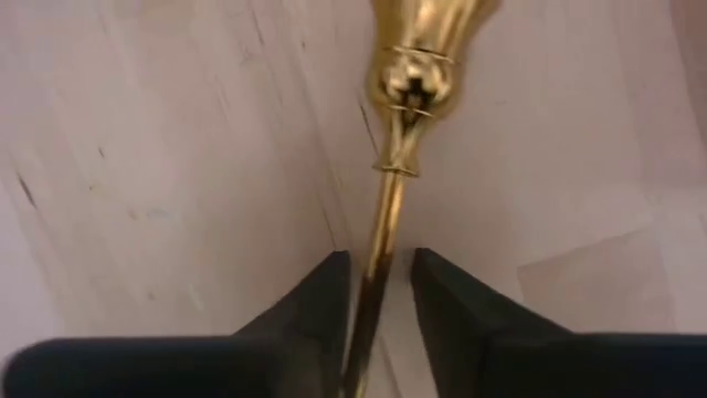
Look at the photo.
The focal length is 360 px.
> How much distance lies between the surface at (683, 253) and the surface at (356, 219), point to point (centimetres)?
Approximately 10.3 centimetres.
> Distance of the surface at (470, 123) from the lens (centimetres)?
The surface at (470, 123) sits about 10.5 centimetres away.
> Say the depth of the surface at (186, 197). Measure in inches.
It's 4.2 inches away.
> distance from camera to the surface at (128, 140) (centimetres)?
The surface at (128, 140) sits about 10.4 centimetres away.
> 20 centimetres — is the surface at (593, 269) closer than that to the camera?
Yes
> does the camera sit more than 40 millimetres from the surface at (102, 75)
Yes
